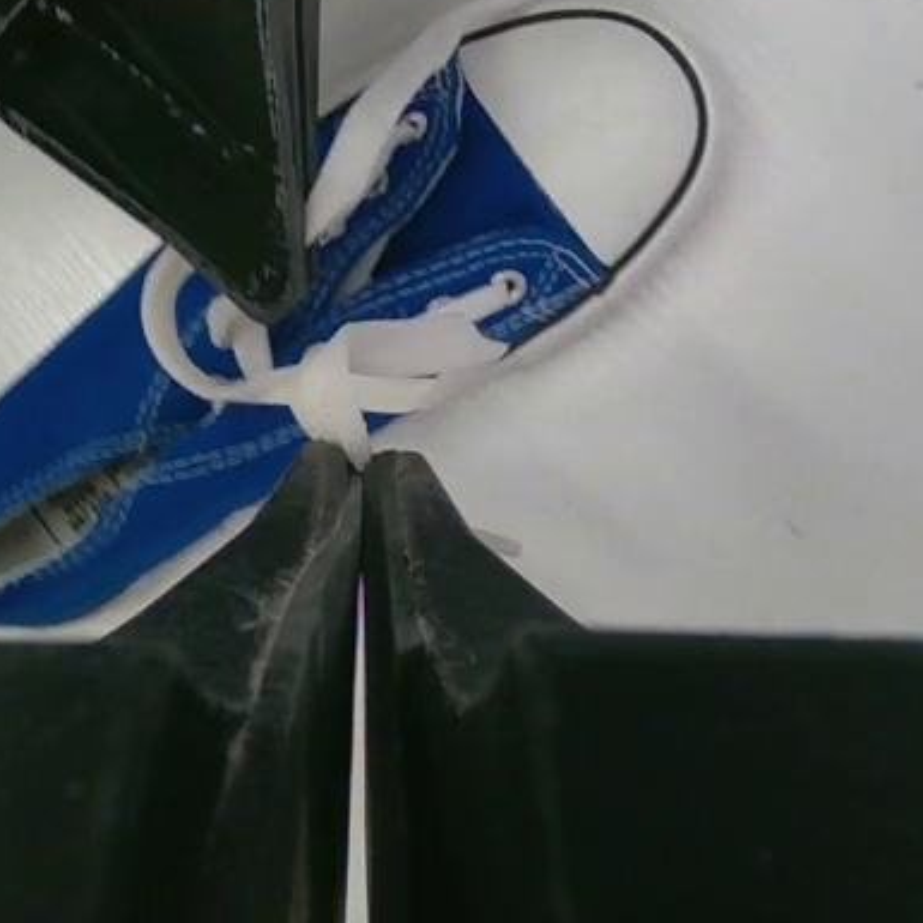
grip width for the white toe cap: 44 mm
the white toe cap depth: 259 mm
